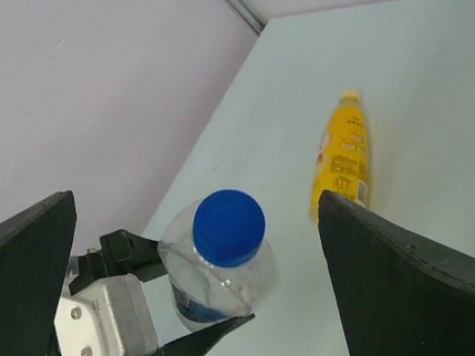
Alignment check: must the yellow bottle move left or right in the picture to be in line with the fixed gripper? Left.
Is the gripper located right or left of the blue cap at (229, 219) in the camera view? Left.
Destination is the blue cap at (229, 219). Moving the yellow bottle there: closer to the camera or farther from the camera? Closer.
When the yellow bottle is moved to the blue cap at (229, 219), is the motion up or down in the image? Down.
